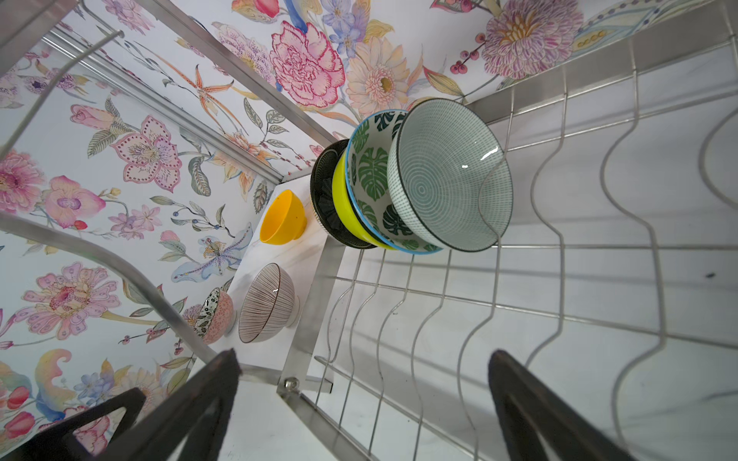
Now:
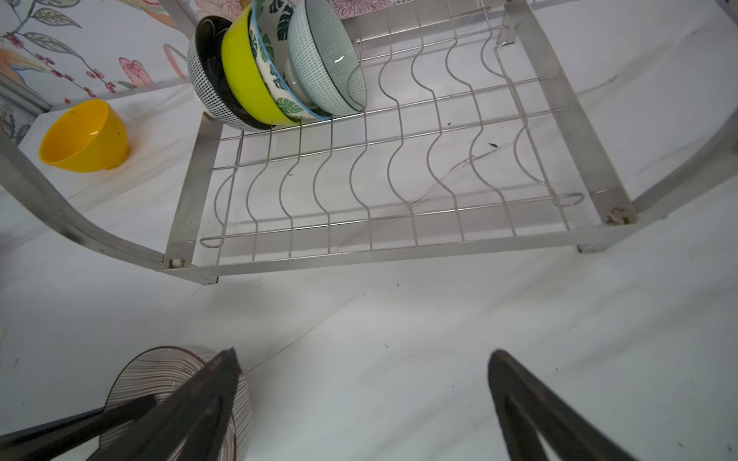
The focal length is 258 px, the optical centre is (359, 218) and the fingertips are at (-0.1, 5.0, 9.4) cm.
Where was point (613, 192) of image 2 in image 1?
out of view
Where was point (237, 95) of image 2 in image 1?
[338, 214]
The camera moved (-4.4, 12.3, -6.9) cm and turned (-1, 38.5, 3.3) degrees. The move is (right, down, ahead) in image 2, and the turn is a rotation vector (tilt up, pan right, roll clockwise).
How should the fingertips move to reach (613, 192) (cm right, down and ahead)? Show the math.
Match in image 1: out of view, so can't triangulate
Depth by eye ≈ 17.8 cm
Right of the camera = (x − centre x) × depth ÷ focal length = (613 − 359) × 17.8 ÷ 258 = 17.5 cm
Down from the camera = (y − centre y) × depth ÷ focal length = (192 − 218) × 17.8 ÷ 258 = -1.8 cm
Offset = (right, down, depth) − fingertips = (17.5, -1.8, 17.8) − (-0.1, 5.0, 9.4) = (17.6, -6.8, 8.4) cm
Would the fingertips close on that exact spot? no
